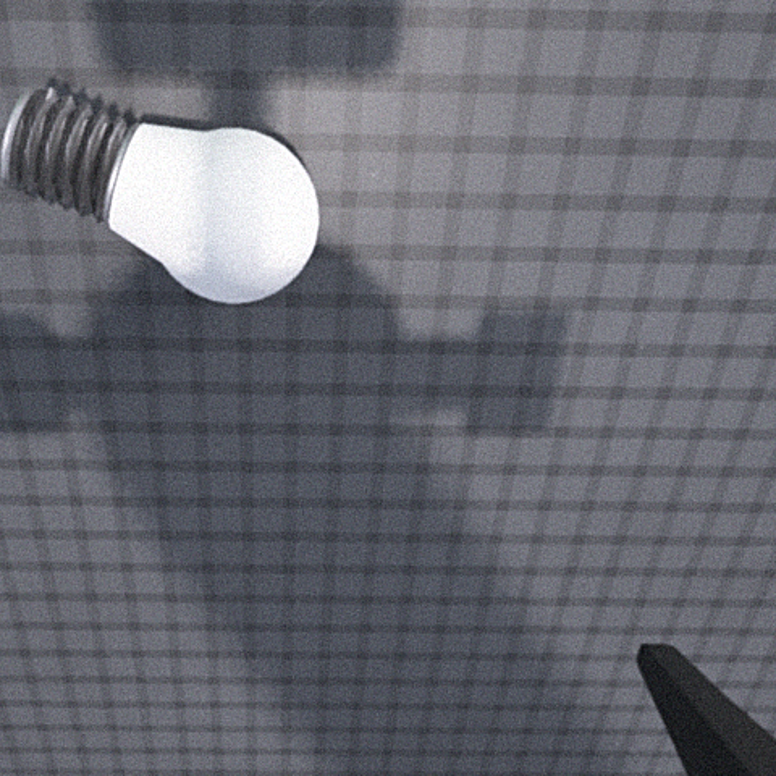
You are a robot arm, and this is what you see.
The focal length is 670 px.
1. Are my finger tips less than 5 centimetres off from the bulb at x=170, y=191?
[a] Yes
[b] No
b
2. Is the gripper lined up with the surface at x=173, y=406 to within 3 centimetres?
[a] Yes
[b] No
b
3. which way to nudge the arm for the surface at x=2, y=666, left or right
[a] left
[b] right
a
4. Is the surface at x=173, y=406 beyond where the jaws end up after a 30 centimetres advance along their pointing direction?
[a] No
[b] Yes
a
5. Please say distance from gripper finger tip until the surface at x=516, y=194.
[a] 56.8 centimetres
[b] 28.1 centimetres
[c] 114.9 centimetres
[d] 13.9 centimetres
d
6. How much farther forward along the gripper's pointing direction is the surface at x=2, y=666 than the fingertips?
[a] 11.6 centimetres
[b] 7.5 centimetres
a
